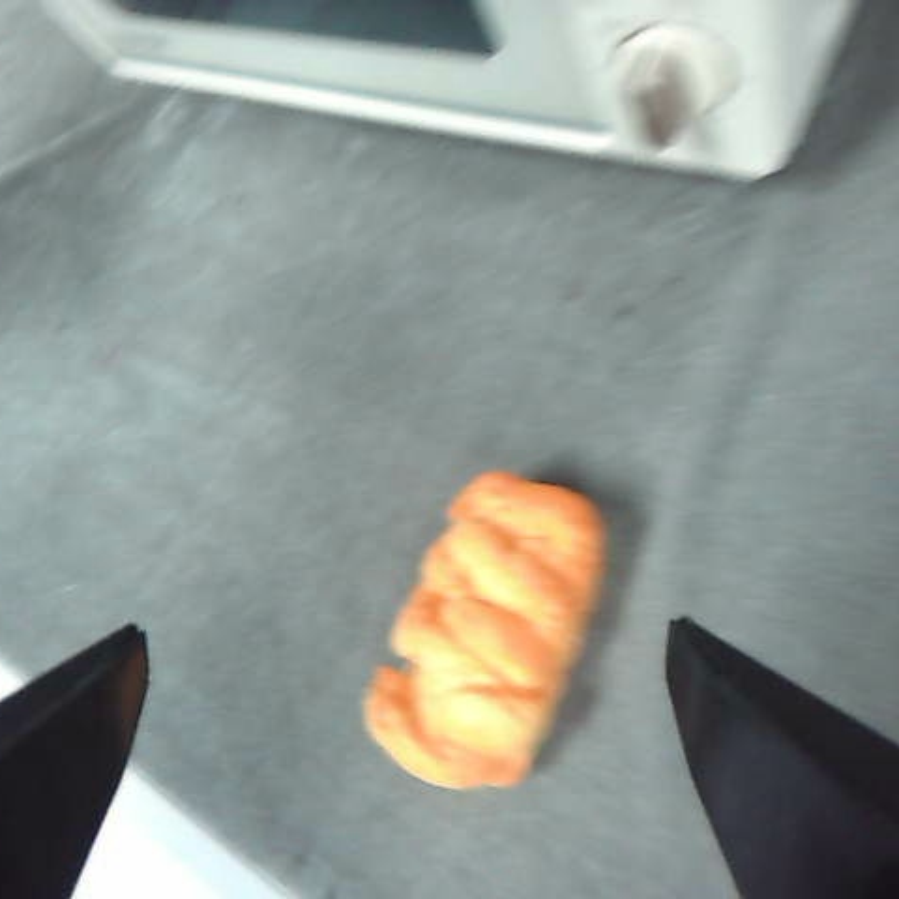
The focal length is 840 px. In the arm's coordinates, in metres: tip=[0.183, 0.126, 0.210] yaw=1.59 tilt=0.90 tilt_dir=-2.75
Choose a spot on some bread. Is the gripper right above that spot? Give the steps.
Bread: at (495, 624)
Spot straight below the gripper: (644, 764)
Gap right in the image ~ -0.036 m
Gap up in the image ~ 0.040 m
Image right, in the arm's axes = (cos(yaw), sin(yaw)) = (cos(1.59), sin(1.59)) = (-0.019, 1.000)
Image up, in the arm's axes = (-sin(yaw), cos(yaw)) = (-1.000, -0.019)
Move = gap right * image right + gap up * image up = -0.036 * (-0.019, 1.000) + 0.040 * (-1.000, -0.019) = (-0.039, -0.037) m
Goal = tip + move = (0.183, 0.126) + (-0.039, -0.037) = (0.144, 0.089) m
Distance to move = sqrt((-0.039)**2 + (-0.037)**2) = 0.054 m
Lined up (within 0.02 m)? 0.054 >= 0.02, so no
